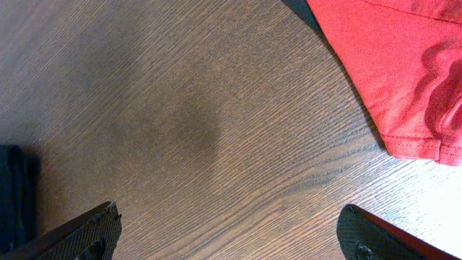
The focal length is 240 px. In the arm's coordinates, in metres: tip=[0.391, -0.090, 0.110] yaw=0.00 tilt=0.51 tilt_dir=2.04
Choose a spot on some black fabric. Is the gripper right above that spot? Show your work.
Black fabric: at (18, 165)
Where the gripper would land: (261, 170)
Offset right in the picture: about -0.290 m
Offset up in the picture: about -0.006 m, ignoring height (the point only appears above the landing spot because of the viewpoint)
Picture right, in the arm's axes = (cos(yaw), sin(yaw)) = (cos(0.00), sin(0.00)) = (1.000, 0.000)
Picture up, in the arm's axes = (-sin(yaw), cos(yaw)) = (0.000, 1.000)
Move = offset right * picture right + offset up * picture up = -0.290 * (1.000, 0.000) + (-0.006) * (0.000, 1.000) = (-0.290, -0.006) m
Goal = tip + move = (0.391, -0.090) + (-0.290, -0.006) = (0.101, -0.096) m
Length of the move = sqrt((-0.290)^2 + (-0.006)^2) = 0.290 m
Lined up (within 0.02 m)? 0.290 >= 0.02, so no
